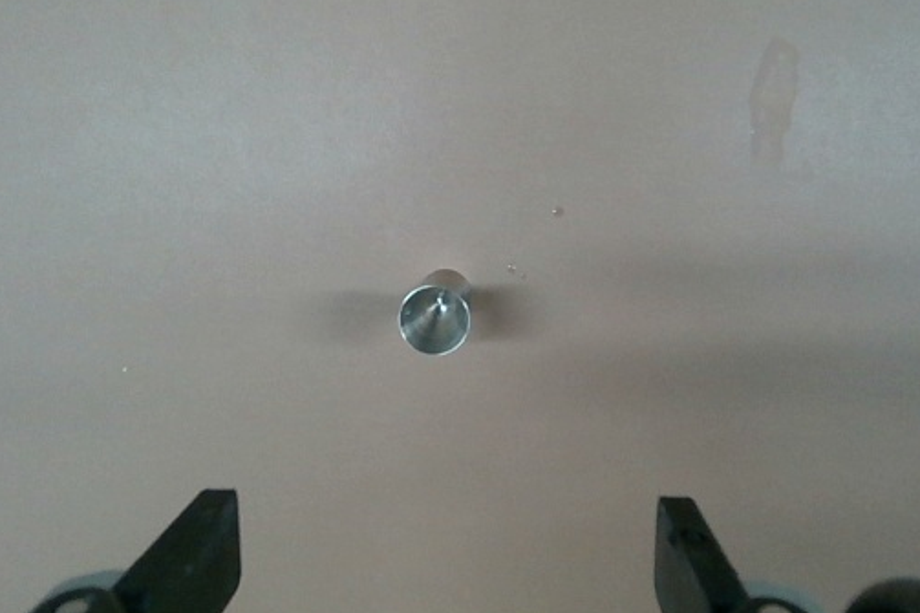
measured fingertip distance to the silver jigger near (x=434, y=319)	35 cm.
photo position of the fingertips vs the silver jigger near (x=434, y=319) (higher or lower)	Lower.
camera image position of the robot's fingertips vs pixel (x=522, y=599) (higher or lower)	Higher.
